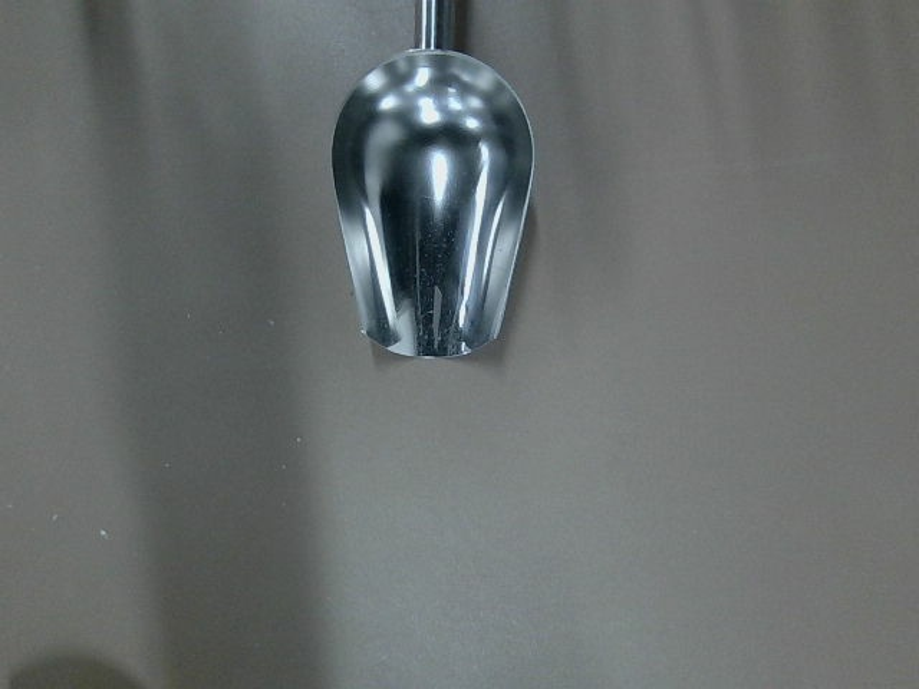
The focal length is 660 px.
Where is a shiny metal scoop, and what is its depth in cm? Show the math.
Location: (431, 214)
Edges: (333, 178), (532, 178)
Size in pixels = 532 - 333 = 199 px
True size ≈ 9.4 cm
Distance = focal length · true size / size in pixels = 660 · 9.4 / 199 = 31.2 cm
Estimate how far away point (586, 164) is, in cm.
35.4
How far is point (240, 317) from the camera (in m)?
0.350
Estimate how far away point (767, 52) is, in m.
0.356
